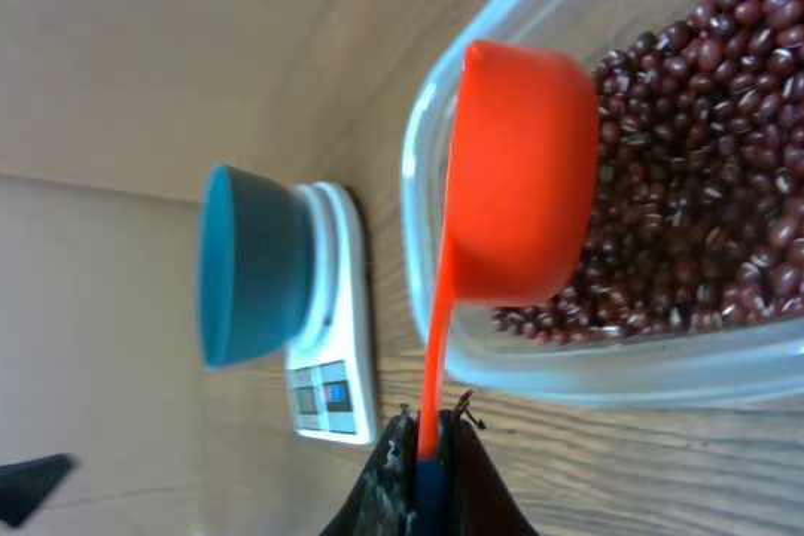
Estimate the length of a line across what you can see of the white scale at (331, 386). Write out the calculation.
True span ≈ 20.8 cm
Opposite edges: (319, 183), (333, 439)
Span in the image = √((333 − 319)² + (439 − 183)²) = 256 px
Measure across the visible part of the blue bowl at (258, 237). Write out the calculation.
True span ≈ 13.7 cm
Opposite edges: (250, 359), (261, 177)
Span in the image = √((261 − 250)² + (359 − 177)²) = 182 px
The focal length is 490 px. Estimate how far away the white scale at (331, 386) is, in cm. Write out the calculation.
Distance = focal length × true span ÷ span in the image = 490 × 20.8 ÷ 256 = 39.8 cm
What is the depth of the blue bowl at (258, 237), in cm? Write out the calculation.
Distance = focal length × true span ÷ span in the image = 490 × 13.7 ÷ 182 = 36.9 cm
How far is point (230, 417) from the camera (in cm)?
80.0
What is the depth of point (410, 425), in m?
0.08
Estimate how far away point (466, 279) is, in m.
0.10
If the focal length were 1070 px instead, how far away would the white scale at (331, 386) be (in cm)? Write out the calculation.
Distance = focal length × true span ÷ span in the image = 1070 × 20.8 ÷ 256 = 86.9 cm
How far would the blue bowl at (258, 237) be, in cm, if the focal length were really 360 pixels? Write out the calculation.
Distance = focal length × true span ÷ span in the image = 360 × 13.7 ÷ 182 = 27.1 cm
